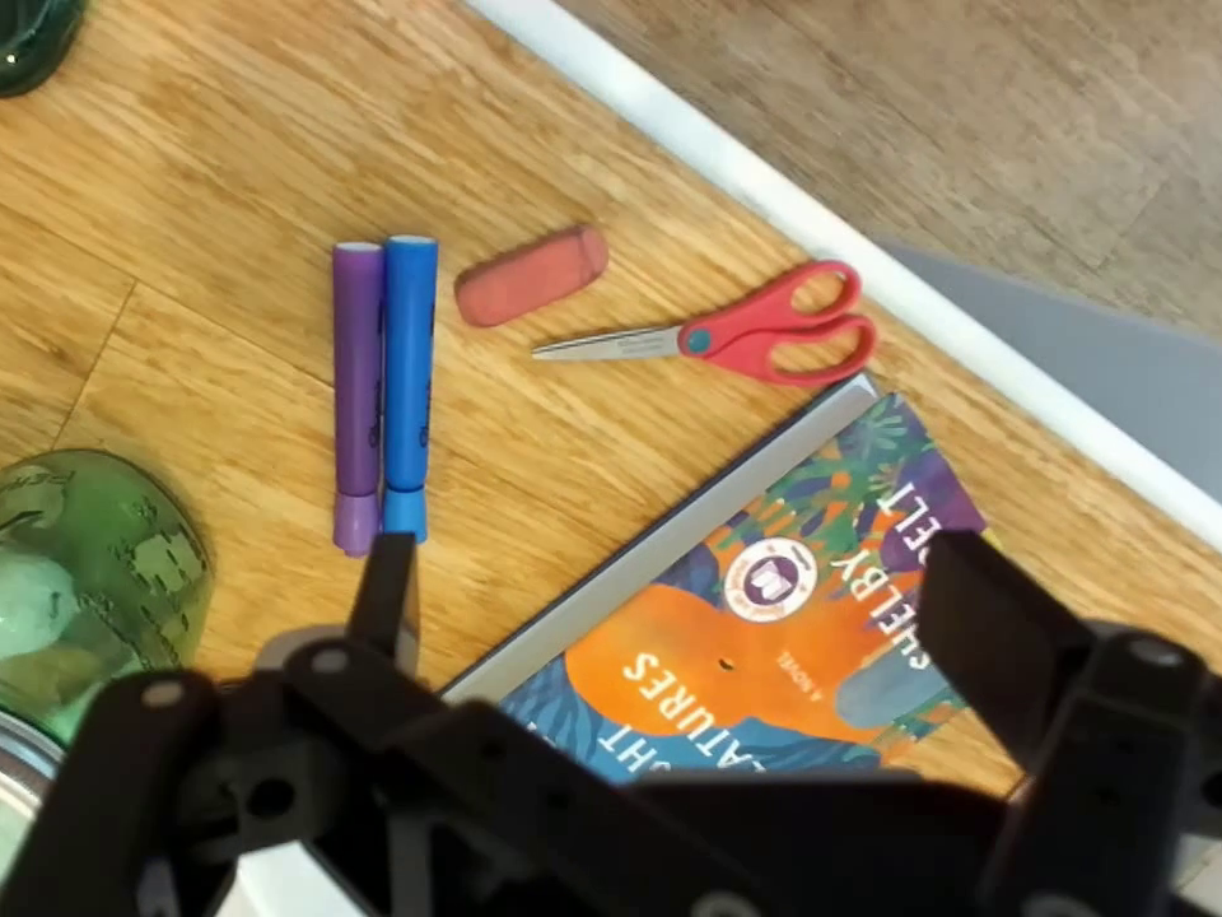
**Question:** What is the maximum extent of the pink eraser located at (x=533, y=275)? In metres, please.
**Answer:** 0.058

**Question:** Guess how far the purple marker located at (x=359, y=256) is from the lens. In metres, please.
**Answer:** 0.317

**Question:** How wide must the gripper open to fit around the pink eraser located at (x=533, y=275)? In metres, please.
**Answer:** 0.022

